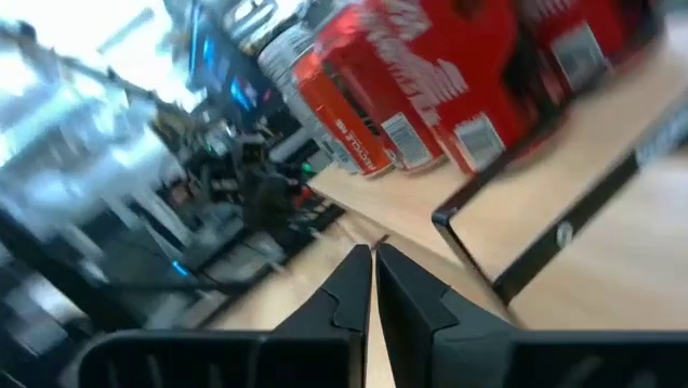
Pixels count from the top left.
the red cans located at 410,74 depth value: 6.9 in
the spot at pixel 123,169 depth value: 121.9 in
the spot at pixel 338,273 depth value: 3.3 in
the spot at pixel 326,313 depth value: 2.5 in
